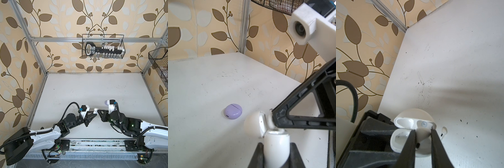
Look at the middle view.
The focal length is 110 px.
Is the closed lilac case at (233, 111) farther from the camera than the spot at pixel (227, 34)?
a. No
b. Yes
a
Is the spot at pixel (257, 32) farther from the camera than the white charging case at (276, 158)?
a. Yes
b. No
a
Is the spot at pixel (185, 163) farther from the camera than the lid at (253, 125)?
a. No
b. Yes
b
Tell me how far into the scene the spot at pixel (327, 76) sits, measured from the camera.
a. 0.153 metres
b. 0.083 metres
b
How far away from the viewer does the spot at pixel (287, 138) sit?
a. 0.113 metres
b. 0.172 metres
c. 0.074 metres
c
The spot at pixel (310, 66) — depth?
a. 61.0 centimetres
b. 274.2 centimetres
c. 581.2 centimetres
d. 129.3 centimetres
a
